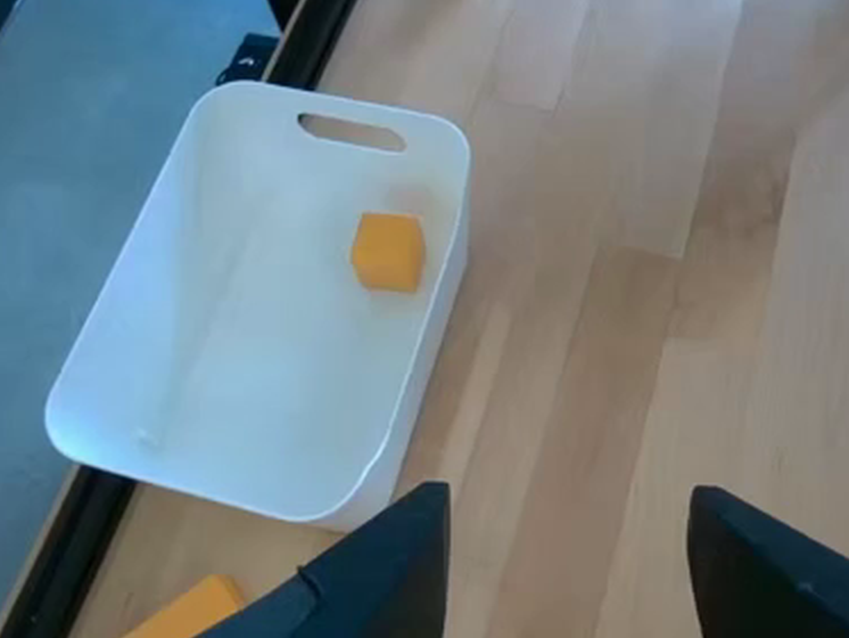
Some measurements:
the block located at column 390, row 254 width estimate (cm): 3.7
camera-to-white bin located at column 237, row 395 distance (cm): 39.5
